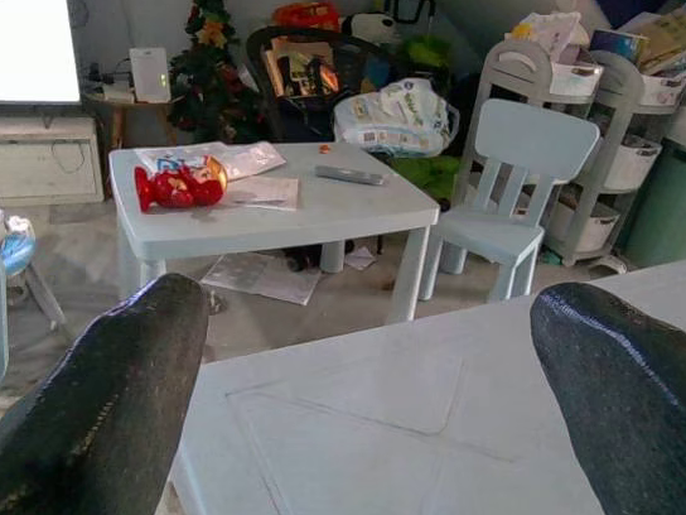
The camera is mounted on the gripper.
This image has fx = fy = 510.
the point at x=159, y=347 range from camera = 2.8 inches
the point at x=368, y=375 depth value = 12.2 inches
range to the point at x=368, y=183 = 51.0 inches
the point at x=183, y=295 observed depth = 3.5 inches
